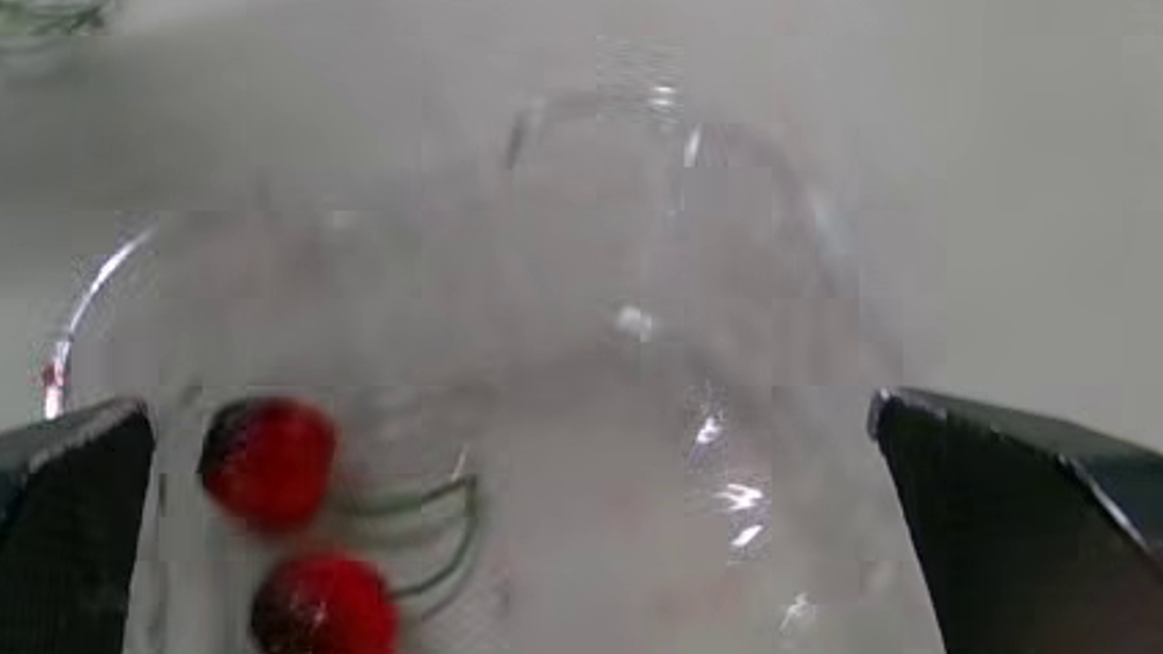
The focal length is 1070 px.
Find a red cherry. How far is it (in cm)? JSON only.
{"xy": [321, 608], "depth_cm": 23.7}
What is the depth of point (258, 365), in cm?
28.7
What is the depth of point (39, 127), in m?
0.336
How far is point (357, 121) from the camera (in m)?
0.323
